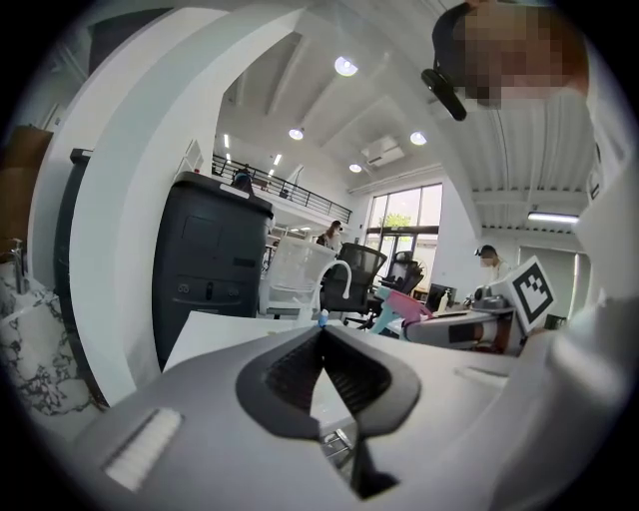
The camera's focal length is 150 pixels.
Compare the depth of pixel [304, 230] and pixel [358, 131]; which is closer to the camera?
Pixel [358, 131].
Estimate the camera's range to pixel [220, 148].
4.13 metres.
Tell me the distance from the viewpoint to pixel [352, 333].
0.09 metres.
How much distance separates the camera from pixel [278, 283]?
0.98 metres.
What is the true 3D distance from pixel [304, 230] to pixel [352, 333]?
6.39 metres.
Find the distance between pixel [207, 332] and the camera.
0.39 metres.
